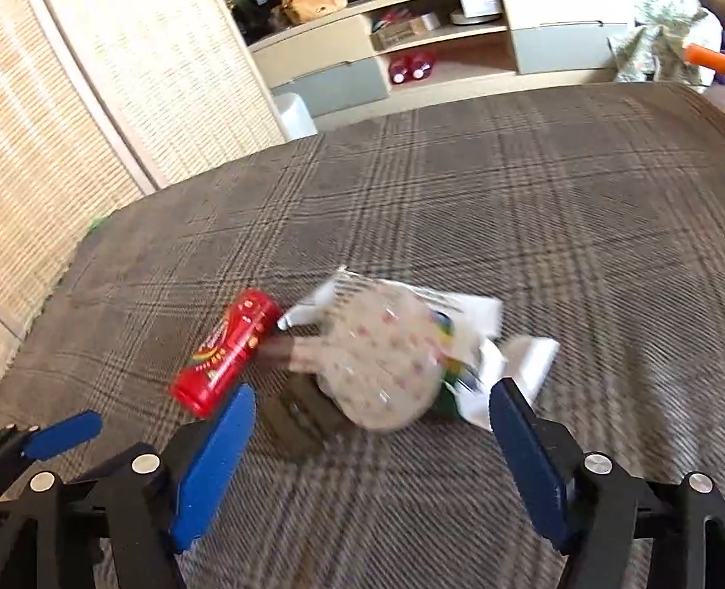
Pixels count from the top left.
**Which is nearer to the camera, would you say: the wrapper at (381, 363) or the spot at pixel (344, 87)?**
the wrapper at (381, 363)

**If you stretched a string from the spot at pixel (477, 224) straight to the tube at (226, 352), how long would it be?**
19.3 cm

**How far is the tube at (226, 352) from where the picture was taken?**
23.7 cm

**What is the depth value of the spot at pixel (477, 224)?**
26.9 cm

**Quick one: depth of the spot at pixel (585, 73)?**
110.8 cm

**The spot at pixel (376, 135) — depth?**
42.3 cm

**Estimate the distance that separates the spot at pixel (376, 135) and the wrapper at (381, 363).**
32.2 cm

